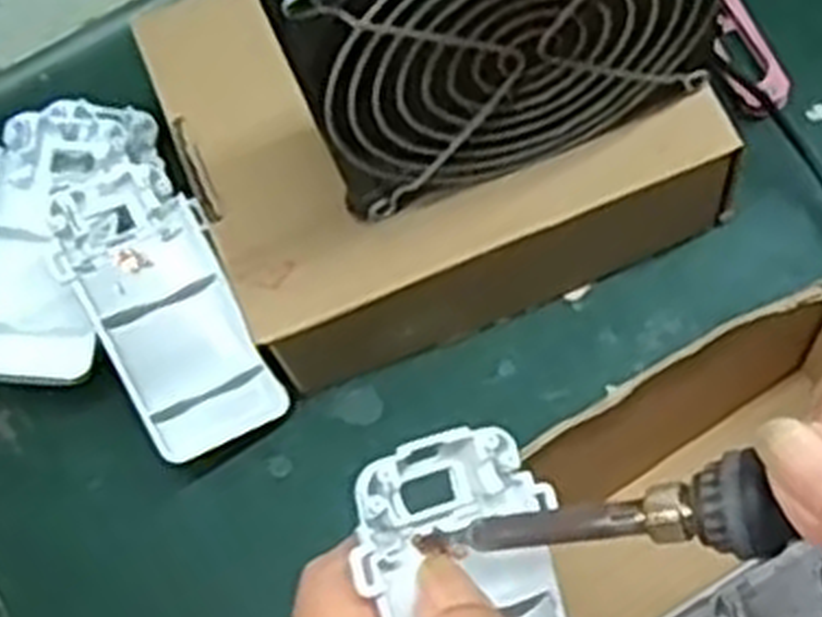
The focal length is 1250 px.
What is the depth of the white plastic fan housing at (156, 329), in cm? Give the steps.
Edge pixels: (97, 172), (233, 444)
Actual size ≈ 10.0 cm
Size in the image = sqrt((233 - 97)^2 + (444 - 172)^2) = 304 px
Depth = focal length * actual size / size in the image = 1250 * 10.0 / 304 = 41.1 cm
